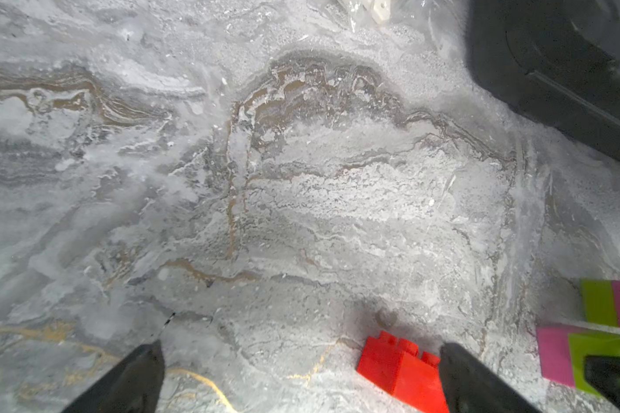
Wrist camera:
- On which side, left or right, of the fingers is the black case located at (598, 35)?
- right
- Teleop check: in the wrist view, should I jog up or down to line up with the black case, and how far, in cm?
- up by 8.9cm
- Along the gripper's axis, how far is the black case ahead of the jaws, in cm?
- 13.0cm
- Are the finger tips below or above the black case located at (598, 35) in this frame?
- below
